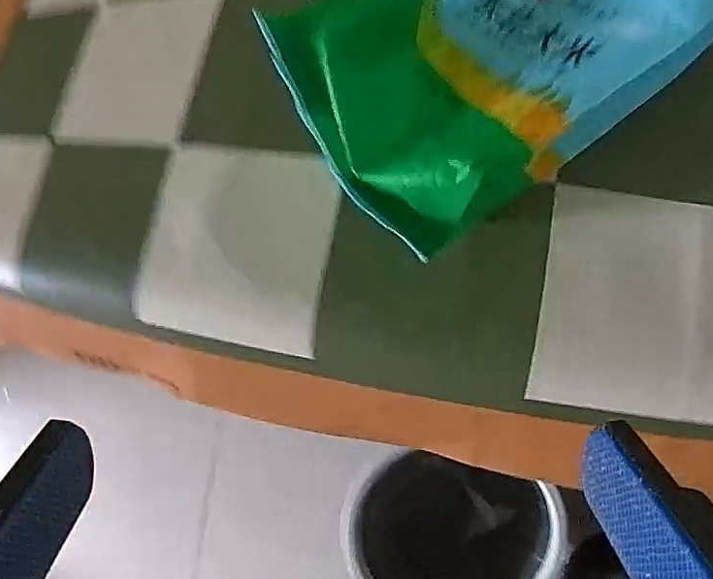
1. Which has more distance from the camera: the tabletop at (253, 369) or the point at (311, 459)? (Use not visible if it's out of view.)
the point at (311, 459)
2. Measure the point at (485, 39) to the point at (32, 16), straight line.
26.3 cm
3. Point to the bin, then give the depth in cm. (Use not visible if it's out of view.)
(457, 549), 73.1 cm
